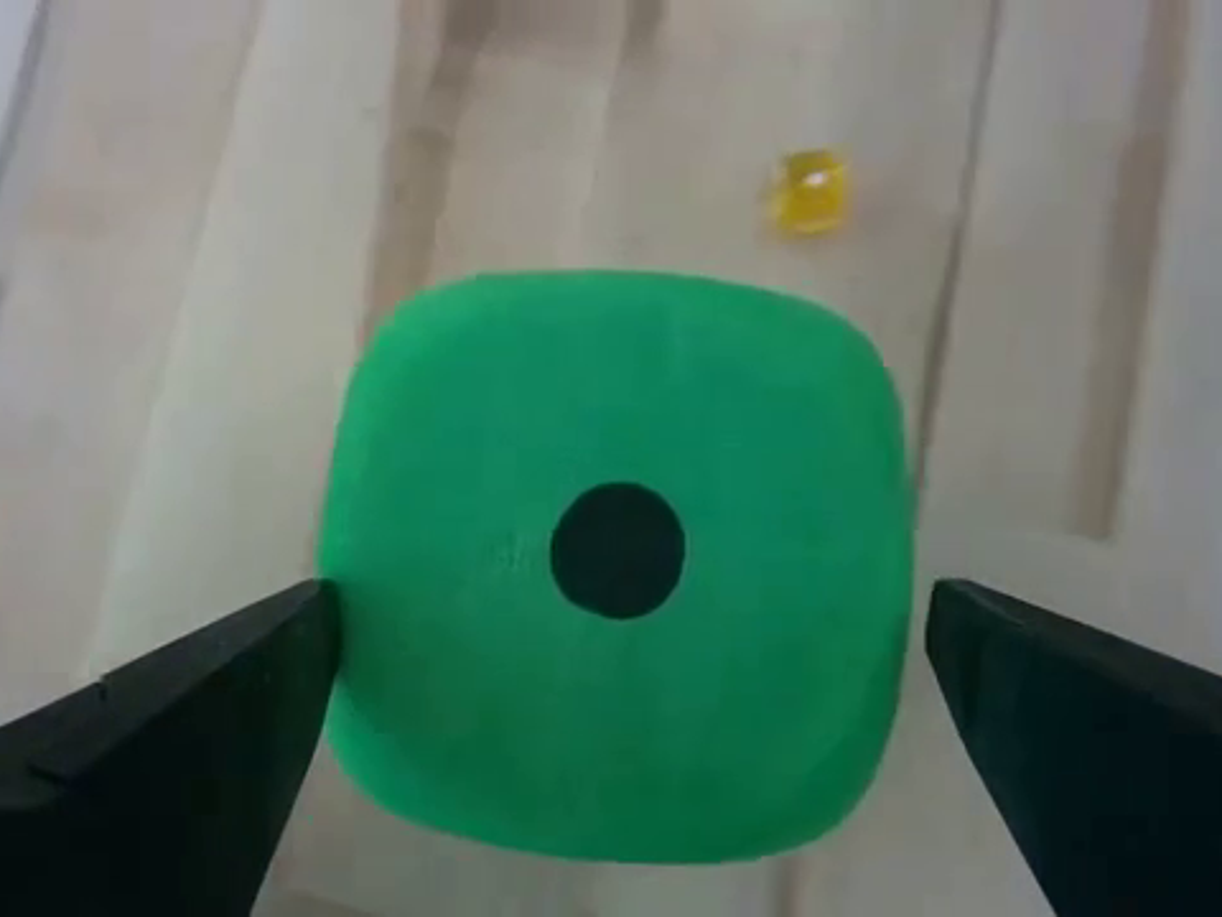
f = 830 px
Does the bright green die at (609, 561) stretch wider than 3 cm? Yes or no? yes
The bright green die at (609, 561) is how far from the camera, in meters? 0.10 m
